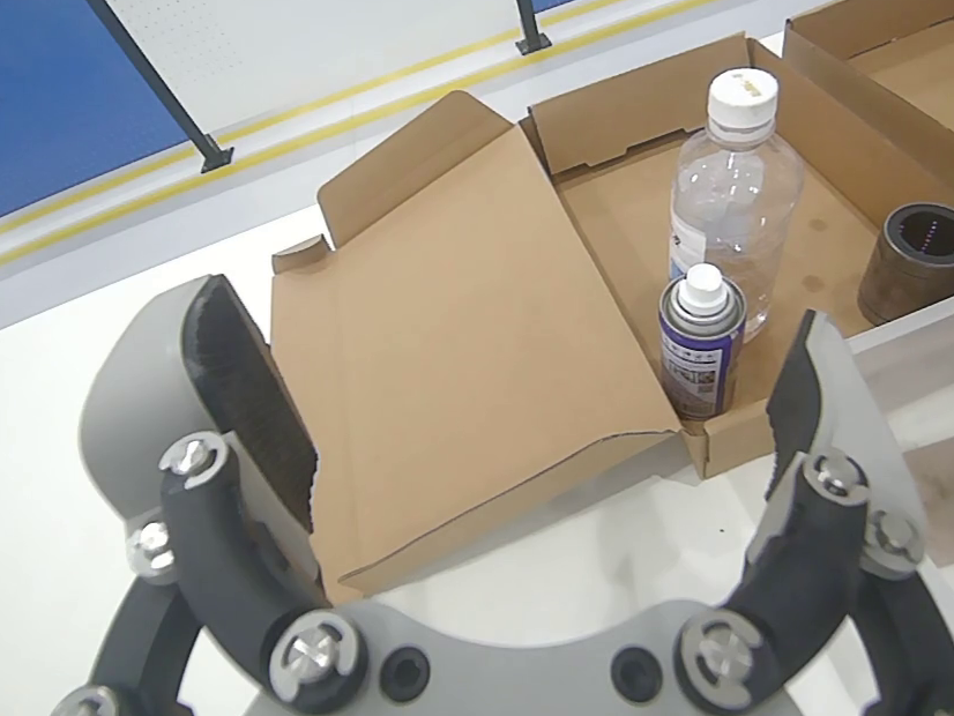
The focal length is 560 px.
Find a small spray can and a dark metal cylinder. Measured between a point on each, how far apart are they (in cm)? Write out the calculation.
Small spray can: at (702, 312), depth ≈ 27.5 cm
Dark metal cylinder: at (924, 253), depth ≈ 32.9 cm
Gap across the image ≈ 15.8 cm
Depth gap = 32.9 − 27.5 = 5.4 cm
Distance = √(gap across the image² + depth gap²) = √(15.8² + 5.4²) = 16.7 cm
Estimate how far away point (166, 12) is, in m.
1.996
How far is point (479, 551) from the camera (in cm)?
32.6
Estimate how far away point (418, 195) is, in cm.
49.1
